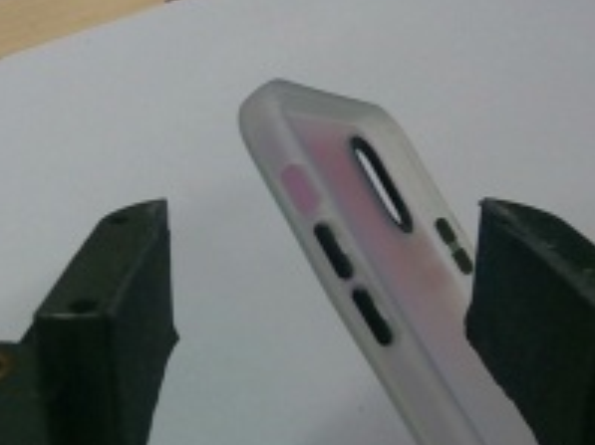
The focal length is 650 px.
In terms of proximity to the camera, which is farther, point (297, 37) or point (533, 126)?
point (297, 37)

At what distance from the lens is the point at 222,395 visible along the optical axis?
0.268 meters

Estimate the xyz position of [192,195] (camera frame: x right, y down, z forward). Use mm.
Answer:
(-57, -15, 348)

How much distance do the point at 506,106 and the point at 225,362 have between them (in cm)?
20.0

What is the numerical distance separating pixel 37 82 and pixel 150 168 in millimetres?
143

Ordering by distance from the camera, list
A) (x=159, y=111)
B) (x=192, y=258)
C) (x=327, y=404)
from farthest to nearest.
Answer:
(x=159, y=111) → (x=192, y=258) → (x=327, y=404)

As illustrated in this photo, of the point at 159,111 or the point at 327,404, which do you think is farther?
the point at 159,111

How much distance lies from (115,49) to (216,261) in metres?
0.222

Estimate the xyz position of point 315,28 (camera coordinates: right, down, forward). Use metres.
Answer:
(0.012, -0.129, 0.429)

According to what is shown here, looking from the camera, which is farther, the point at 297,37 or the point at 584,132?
the point at 297,37

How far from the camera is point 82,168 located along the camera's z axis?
379 millimetres

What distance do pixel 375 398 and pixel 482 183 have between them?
0.398 ft

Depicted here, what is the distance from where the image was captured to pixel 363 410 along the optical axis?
0.831ft

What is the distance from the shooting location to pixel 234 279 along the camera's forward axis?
1.003 feet

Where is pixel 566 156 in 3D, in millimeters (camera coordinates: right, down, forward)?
(129, -32, 317)

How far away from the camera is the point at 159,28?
46.5cm

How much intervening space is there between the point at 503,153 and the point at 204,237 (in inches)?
6.10

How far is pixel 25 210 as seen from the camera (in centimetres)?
36.2

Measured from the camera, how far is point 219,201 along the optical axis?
34.2 cm

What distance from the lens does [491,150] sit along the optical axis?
329 millimetres

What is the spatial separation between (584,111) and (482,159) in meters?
0.060

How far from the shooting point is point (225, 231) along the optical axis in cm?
32.6

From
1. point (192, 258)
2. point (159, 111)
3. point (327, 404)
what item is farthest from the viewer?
point (159, 111)
